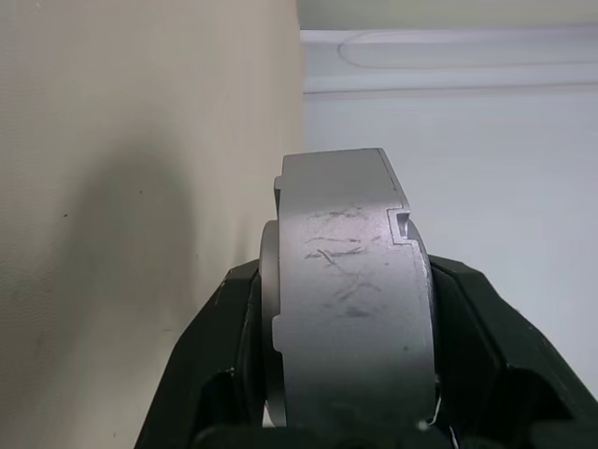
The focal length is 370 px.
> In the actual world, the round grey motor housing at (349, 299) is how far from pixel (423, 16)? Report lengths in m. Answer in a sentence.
The segment joining the round grey motor housing at (349, 299) and pixel (423, 16) has a length of 1.022 m.
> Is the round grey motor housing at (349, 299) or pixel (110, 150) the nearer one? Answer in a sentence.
Of the round grey motor housing at (349, 299) and pixel (110, 150), the shallower in depth is the round grey motor housing at (349, 299).
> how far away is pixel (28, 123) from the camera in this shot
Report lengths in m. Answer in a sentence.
In this image, the depth of pixel (28, 123) is roughly 0.079 m.
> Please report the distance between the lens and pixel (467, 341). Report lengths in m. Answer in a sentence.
Relative to the camera, pixel (467, 341) sits at a depth of 0.066 m.
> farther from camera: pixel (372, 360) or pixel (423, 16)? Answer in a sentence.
Between pixel (372, 360) and pixel (423, 16), the object deeper in the scene is pixel (423, 16).
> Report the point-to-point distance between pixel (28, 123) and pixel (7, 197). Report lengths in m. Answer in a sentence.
The vector from pixel (28, 123) to pixel (7, 197) has a length of 0.017 m.
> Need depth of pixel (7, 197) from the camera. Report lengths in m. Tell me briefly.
From the lens, pixel (7, 197) is about 0.075 m away.
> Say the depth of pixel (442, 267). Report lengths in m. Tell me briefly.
The picture puts pixel (442, 267) at a depth of 0.081 m.
